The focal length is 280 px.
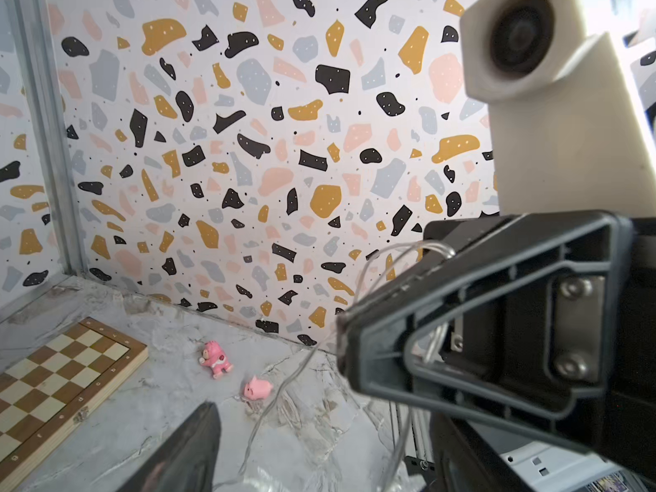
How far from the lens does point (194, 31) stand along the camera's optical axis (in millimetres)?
420

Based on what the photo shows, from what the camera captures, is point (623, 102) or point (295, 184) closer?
point (623, 102)

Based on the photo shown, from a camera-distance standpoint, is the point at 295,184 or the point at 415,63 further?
the point at 295,184

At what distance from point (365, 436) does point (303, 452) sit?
0.393 feet

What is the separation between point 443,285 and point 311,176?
0.453 m

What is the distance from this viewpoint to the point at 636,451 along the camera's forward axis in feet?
0.246

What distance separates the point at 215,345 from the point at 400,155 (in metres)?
0.455

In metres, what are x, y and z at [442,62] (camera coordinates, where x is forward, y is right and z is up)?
(0.420, 0.167, 0.251)

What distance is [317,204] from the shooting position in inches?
20.61

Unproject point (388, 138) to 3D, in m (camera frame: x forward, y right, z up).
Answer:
(0.467, 0.099, 0.164)

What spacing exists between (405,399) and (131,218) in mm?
642

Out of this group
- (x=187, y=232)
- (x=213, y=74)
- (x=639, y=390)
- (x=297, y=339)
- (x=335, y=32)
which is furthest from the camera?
(x=297, y=339)

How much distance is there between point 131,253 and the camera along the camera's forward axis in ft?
1.929

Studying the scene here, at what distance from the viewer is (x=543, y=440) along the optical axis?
7.5 cm

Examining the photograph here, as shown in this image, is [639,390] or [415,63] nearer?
[639,390]

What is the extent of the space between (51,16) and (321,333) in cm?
68.1

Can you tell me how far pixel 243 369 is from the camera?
1.728 feet

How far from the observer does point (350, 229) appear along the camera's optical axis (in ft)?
1.773

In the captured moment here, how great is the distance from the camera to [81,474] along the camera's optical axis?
34.3 centimetres

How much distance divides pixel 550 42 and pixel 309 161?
423 mm

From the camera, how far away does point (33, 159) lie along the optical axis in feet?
1.593

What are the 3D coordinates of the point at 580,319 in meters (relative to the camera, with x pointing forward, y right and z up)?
(0.079, 0.071, -0.019)

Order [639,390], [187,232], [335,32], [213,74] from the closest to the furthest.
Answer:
[639,390], [335,32], [213,74], [187,232]
